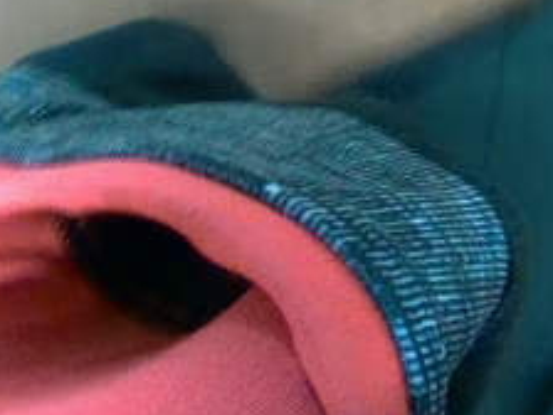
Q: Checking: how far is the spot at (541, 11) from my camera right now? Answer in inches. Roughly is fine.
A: 10
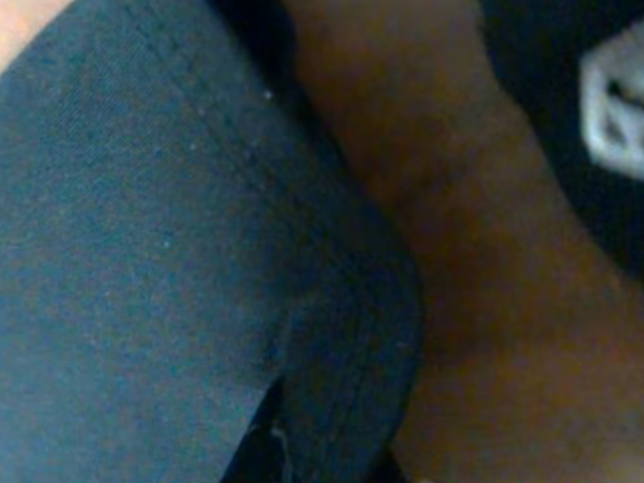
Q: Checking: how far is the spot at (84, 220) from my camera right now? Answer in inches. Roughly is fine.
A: 5
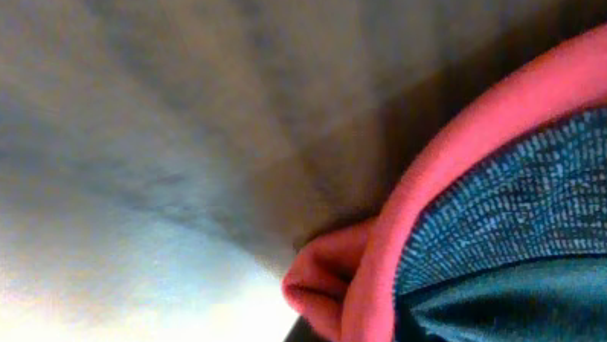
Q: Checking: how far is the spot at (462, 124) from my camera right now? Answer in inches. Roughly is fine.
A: 2
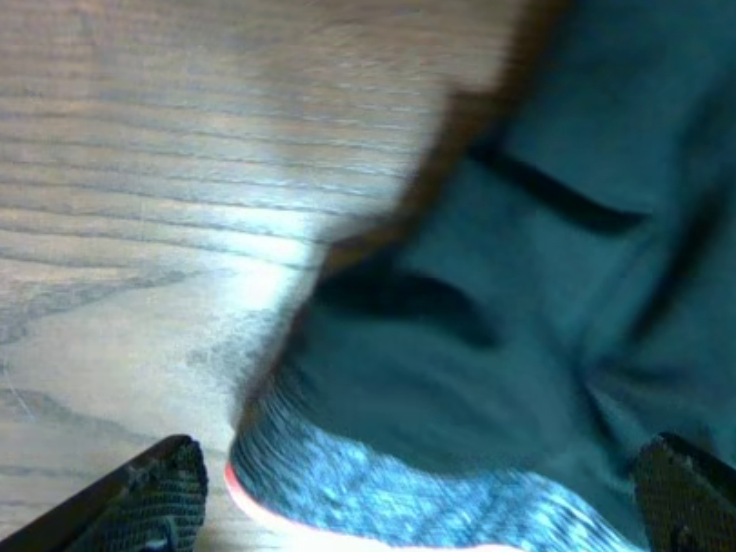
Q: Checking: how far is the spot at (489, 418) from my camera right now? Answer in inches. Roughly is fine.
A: 7
